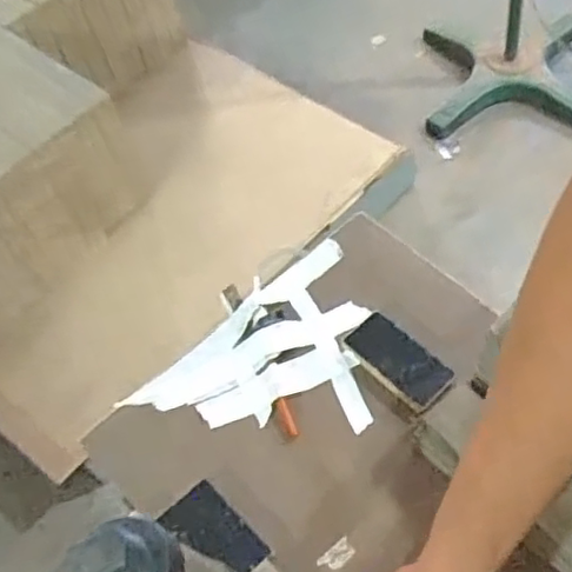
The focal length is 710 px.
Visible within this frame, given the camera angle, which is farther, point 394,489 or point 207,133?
point 207,133

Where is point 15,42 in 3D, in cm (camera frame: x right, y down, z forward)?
(-58.5, -53.0, 176.5)

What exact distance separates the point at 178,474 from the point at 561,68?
2.169 m

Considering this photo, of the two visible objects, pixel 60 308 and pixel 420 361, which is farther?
pixel 60 308

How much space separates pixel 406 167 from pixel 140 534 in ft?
5.461

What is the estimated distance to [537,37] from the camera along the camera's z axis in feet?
7.773

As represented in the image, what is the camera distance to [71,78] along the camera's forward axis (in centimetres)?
176.7

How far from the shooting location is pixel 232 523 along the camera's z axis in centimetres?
61.7

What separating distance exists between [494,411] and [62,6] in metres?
1.745

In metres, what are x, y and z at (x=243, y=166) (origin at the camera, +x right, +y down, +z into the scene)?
(-0.094, -0.280, 1.782)

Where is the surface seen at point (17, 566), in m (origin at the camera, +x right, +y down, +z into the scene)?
(-0.562, 0.598, 1.557)

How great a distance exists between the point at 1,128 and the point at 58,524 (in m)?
0.857

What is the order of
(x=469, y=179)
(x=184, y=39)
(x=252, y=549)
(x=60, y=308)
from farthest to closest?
(x=184, y=39) > (x=469, y=179) > (x=60, y=308) > (x=252, y=549)

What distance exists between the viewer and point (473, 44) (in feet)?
8.577

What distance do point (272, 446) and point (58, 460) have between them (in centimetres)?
115.4

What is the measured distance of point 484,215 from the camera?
6.000 feet

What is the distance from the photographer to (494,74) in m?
2.261

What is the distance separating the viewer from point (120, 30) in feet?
6.687

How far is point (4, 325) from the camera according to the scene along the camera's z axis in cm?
163.6

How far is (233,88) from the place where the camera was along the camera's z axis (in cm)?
223.8

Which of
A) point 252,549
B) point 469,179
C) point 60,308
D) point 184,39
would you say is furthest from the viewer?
point 184,39

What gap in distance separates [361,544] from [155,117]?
4.578ft

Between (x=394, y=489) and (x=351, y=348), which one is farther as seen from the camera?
(x=351, y=348)
